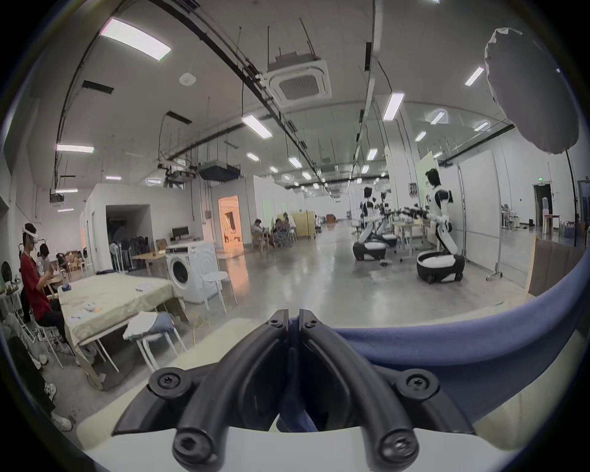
what is distance of the spot at (389, 258) to the camera
a. 346 centimeters b. 529 centimeters c. 226 centimeters d. 148 centimeters
Answer: a
depth check: the spot at (404, 190) beyond the spot at (353, 116)?
a. No b. Yes
Answer: a
Is the spot at (388, 283) farther from the camera than the spot at (268, 247), or is it the other way around?
a. the spot at (388, 283) b. the spot at (268, 247)
Answer: b
I'm trying to figure out if the spot at (387, 216) or the spot at (341, 288) is closer to the camera. Which?
a. the spot at (341, 288) b. the spot at (387, 216)
Answer: a
Calculate the distance from the spot at (353, 116) to the spot at (388, 283).
a. 1187 centimeters b. 680 centimeters
Answer: b
